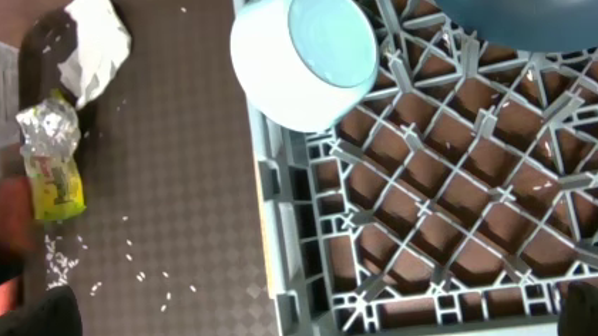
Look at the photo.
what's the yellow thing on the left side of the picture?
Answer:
a small crumpled wrapper
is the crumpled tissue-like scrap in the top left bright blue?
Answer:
No, that crumpled scrap is white.
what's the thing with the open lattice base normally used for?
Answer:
It's normally used for holding and carrying items, such as dishes going through a wash.
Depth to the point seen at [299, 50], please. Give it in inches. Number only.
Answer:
12.4
